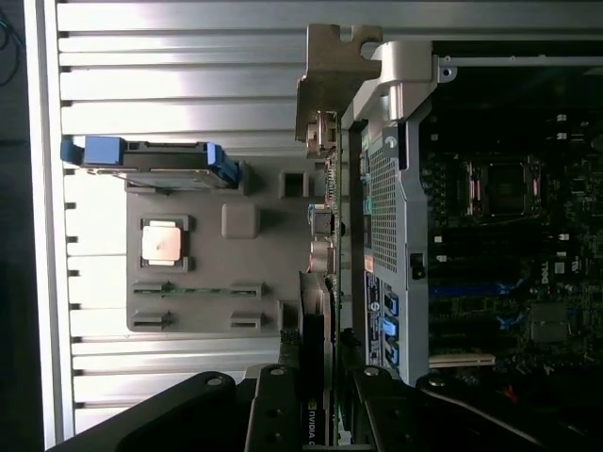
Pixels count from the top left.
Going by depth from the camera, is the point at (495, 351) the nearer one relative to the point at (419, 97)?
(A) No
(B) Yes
A

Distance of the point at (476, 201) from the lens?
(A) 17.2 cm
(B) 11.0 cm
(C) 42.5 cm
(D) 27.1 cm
C

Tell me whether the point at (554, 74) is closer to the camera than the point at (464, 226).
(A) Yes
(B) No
A

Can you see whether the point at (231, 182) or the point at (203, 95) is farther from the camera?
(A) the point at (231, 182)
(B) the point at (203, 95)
B

